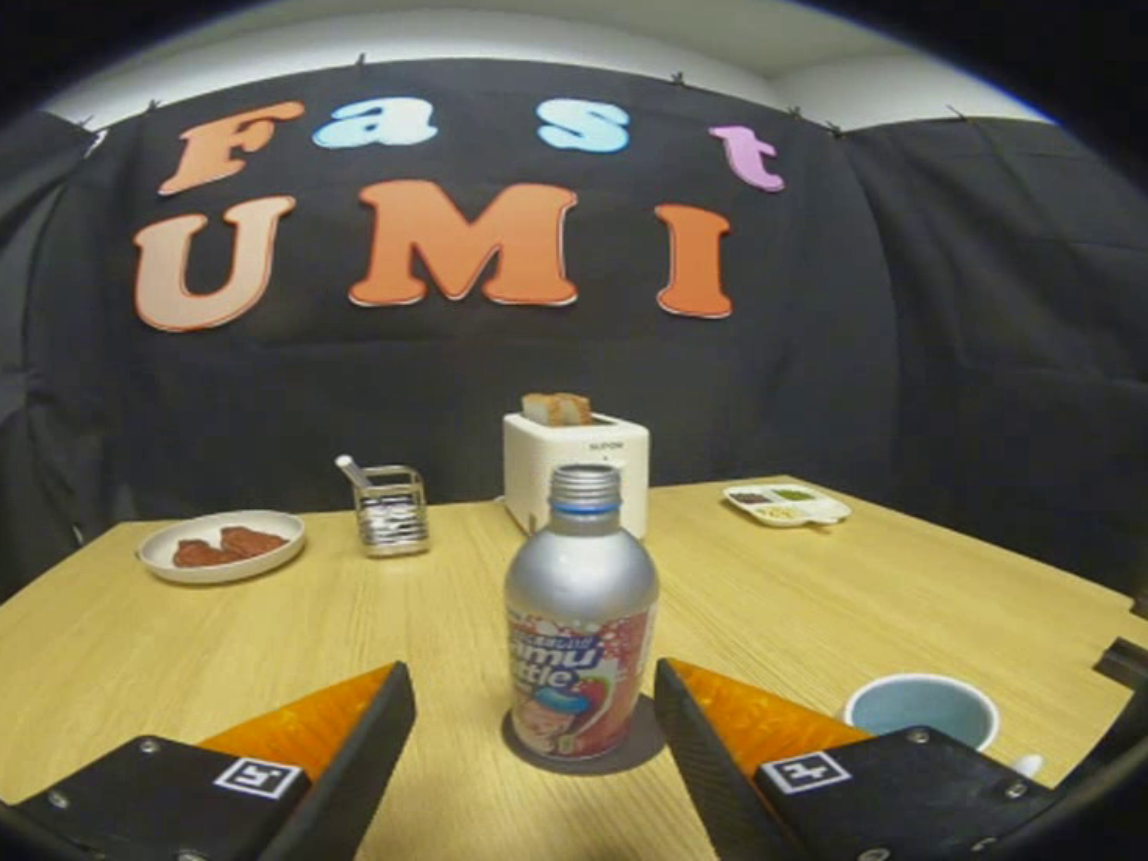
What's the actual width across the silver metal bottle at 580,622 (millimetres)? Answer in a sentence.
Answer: For the silver metal bottle at 580,622, the width is 60 millimetres.
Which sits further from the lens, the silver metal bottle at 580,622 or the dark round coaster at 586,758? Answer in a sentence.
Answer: Comparing the dark round coaster at 586,758 with the silver metal bottle at 580,622, the object at greater depth is the dark round coaster.
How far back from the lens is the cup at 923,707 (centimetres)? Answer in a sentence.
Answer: Along the camera's viewing axis, the cup at 923,707 is 14.1 centimetres out.
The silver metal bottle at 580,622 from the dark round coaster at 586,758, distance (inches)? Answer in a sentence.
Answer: The direct distance between the silver metal bottle at 580,622 and the dark round coaster at 586,758 works out to 4.0 inches.
